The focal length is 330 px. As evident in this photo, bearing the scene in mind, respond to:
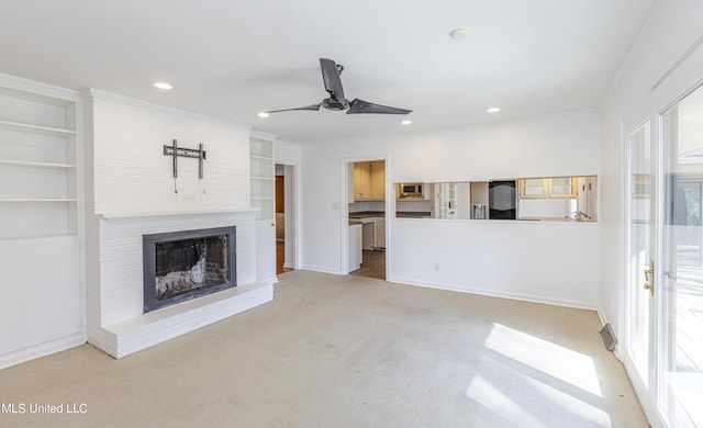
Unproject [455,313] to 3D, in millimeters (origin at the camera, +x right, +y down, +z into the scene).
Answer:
(1246, 1194, 3963)

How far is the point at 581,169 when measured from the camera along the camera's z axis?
406cm

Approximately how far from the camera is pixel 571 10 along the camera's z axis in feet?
6.25

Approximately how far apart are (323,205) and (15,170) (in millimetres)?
4085

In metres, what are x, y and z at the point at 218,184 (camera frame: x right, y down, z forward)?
(-1.78, -0.39, 4.39)

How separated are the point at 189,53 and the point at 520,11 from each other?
7.33 feet

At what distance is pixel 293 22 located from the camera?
2.02 metres

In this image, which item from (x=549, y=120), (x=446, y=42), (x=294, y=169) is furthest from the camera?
(x=294, y=169)

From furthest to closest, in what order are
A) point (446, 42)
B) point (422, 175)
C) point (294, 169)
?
point (294, 169), point (422, 175), point (446, 42)

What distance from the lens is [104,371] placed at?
271 centimetres

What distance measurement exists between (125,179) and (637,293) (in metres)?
4.73

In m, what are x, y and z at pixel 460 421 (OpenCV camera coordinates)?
(0.68, 1.29, 2.04)

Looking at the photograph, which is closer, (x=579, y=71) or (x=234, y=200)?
(x=579, y=71)

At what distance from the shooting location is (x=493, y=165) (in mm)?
4613

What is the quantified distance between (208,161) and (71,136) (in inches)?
53.6

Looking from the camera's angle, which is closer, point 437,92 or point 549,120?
point 437,92

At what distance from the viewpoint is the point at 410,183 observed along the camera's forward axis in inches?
208

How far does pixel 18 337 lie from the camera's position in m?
2.88

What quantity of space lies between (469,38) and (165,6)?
1874 millimetres

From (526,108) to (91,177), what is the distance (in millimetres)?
4751

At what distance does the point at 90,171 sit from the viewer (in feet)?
10.6

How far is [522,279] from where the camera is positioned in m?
4.46

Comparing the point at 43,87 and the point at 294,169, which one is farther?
the point at 294,169
